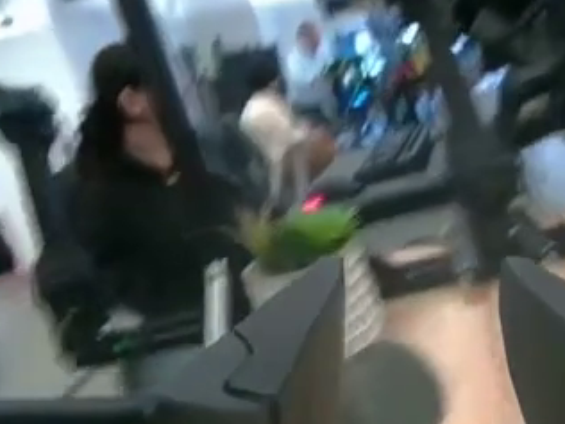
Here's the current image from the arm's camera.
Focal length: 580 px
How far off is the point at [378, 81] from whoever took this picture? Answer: 4019 mm
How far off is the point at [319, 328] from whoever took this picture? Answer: 78 mm
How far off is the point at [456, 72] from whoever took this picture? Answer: 696 mm
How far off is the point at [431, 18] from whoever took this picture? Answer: 695 mm
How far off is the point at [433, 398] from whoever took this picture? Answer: 499 mm
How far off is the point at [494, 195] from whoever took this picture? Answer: 697 mm
